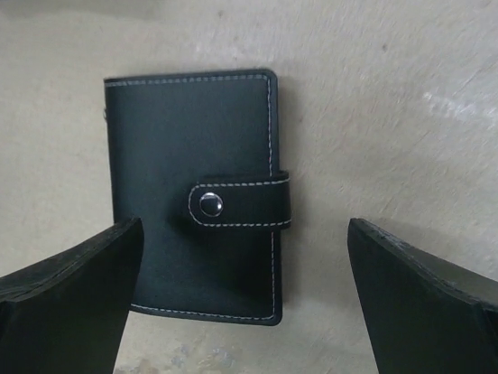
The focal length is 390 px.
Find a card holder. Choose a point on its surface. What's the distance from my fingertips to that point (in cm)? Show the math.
Where the fingertips would meet: at (244, 232), depth ≈ 14.8 cm
Card holder: at (200, 182), depth ≈ 15.7 cm
Ahead = object depth - fingertip depth = 15.7 - 14.8 = 0.9 cm
Right of the fingertips ≈ -1.7 cm
Down from the fingertips ≈ -1.8 cm
Straight-line distance = √(ahead² + right² + down²) = √(0.9² + (-1.7)² + (-1.8)²) = 2.6 cm
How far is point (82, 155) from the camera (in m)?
0.20
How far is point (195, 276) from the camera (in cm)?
16.7
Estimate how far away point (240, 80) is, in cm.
15.0
